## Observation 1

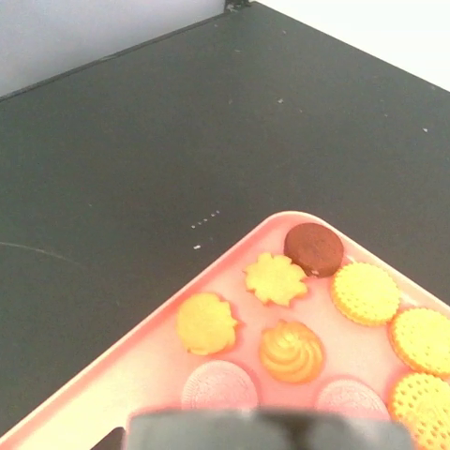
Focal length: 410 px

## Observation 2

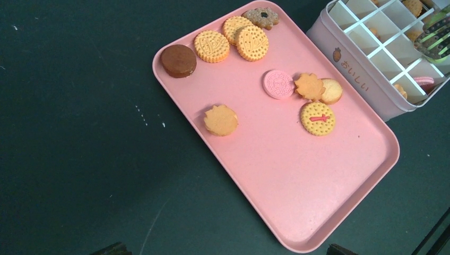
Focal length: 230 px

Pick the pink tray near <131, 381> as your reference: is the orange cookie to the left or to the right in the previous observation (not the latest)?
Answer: Right
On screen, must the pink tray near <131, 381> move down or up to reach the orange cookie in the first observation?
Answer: Up
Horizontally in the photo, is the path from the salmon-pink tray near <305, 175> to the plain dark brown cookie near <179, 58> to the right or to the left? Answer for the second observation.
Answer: Left
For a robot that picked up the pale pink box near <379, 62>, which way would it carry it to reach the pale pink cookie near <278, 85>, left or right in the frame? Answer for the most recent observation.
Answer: Left
